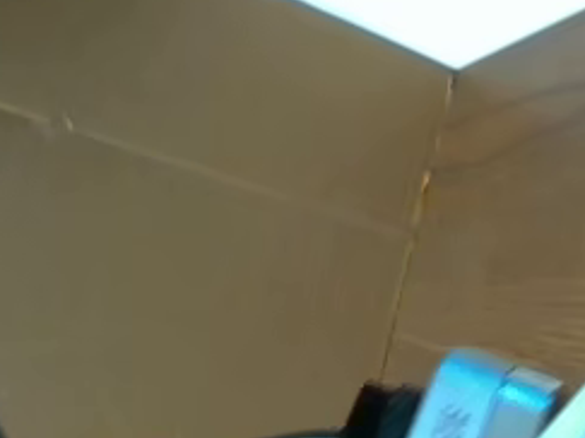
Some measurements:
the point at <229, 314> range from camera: 86 centimeters
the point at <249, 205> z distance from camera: 88 centimeters
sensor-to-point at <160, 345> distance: 83 centimeters
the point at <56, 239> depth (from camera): 81 centimeters
